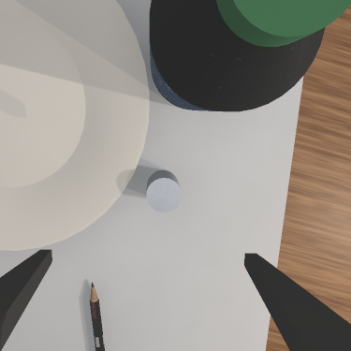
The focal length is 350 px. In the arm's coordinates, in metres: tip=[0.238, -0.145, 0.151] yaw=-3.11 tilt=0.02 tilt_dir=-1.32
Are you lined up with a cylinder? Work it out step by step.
Cylinder: pixel (163, 191)
Going straight down, the gripper lands at: (149, 196)
Offset right in the image: about 0.009 m
Offset up in the image: about 0.011 m
Image right, in the arm's axes = (cos(yaw), sin(yaw)) = (cos(-3.11), sin(-3.11)) = (-1.000, -0.032)
Image up, in the arm's axes = (-sin(yaw), cos(yaw)) = (0.032, -1.000)
Move = offset right * image right + offset up * image up = 0.009 * (-1.000, -0.032) + 0.011 * (0.032, -1.000) = (-0.009, -0.011) m
Target = tip + move = (0.238, -0.145) + (-0.009, -0.011) = (0.229, -0.156) m
Length of the move = sqrt((-0.009)^2 + (-0.011)^2) = 0.014 m
Lined up (within 0.02 m)? 0.014 < 0.02, so yes
